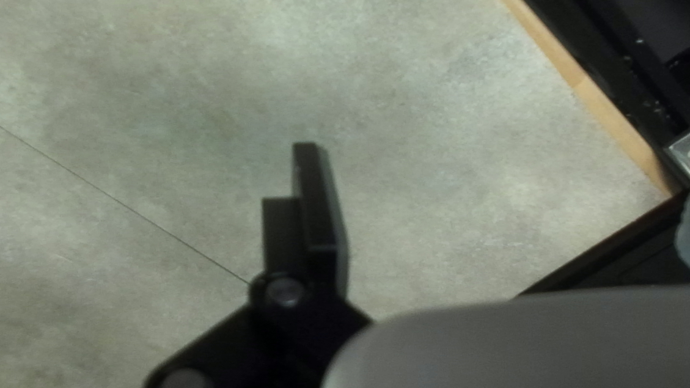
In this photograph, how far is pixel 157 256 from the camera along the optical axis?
0.293m

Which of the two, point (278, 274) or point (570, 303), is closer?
point (570, 303)

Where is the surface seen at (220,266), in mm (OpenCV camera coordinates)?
(-57, 33, 300)

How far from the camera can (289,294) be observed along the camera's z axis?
10.6cm

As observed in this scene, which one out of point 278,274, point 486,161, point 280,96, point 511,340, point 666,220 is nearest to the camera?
point 511,340

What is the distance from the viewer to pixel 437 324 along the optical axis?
3.24 inches

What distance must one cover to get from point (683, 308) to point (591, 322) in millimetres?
12

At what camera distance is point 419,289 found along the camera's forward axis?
12.64 inches

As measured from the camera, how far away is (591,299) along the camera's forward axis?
0.286 ft

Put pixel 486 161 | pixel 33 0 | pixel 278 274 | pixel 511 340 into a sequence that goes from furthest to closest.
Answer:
1. pixel 486 161
2. pixel 33 0
3. pixel 278 274
4. pixel 511 340

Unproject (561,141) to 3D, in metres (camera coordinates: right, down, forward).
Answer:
(0.087, -0.022, 0.277)

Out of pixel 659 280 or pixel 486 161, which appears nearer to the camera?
pixel 486 161

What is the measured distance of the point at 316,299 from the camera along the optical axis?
10.6cm

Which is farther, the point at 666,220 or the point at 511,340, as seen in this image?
the point at 666,220

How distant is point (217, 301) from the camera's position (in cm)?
31.4

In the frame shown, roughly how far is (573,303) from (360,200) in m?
0.199

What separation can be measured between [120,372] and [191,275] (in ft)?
0.270

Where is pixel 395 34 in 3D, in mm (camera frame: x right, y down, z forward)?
(18, -58, 238)

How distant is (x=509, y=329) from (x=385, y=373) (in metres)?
0.016

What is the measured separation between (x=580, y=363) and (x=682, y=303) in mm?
18

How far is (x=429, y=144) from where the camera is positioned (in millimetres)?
270

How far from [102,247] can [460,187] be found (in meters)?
0.158

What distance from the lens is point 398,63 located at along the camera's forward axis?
246 millimetres
